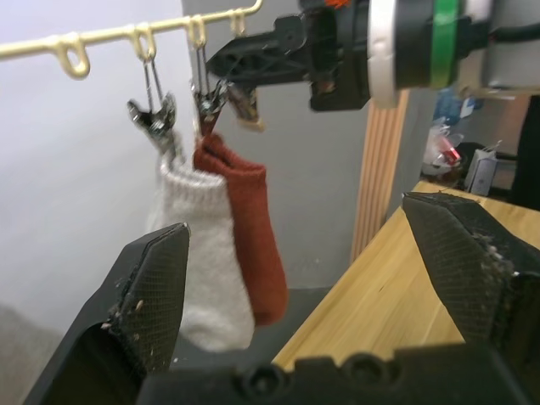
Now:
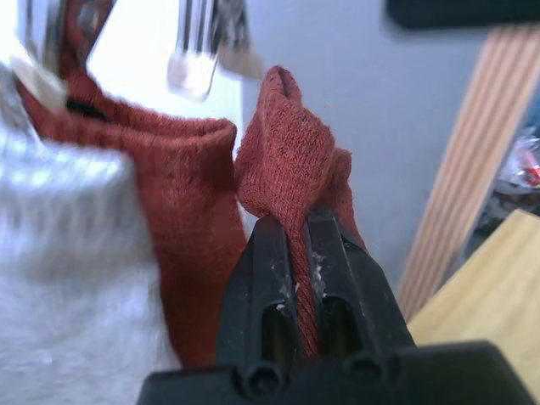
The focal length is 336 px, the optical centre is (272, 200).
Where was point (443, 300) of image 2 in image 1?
[375, 249]
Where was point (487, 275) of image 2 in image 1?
[403, 229]
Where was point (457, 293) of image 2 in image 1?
[384, 243]
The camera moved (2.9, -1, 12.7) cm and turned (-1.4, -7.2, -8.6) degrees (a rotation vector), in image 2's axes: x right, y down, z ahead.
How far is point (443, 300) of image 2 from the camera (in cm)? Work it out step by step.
In image 1: (375, 249)
Lens distortion: small
With the camera's turn undone = (375, 249) rotated by (1.4, 7.2, 8.6) degrees = (414, 261)
Parallax in y = 261 - 300 = -39 px
Pixels from centre = 261 - 200 = 61 px
Depth = (focal length * move down - pixels from centre * move ahead) / parallax = (336 * (-1) - 61 * 12.7) / (-39) = (-336 - 774.7) / (-39) = -1110.7 / (-39) = 28.5 cm
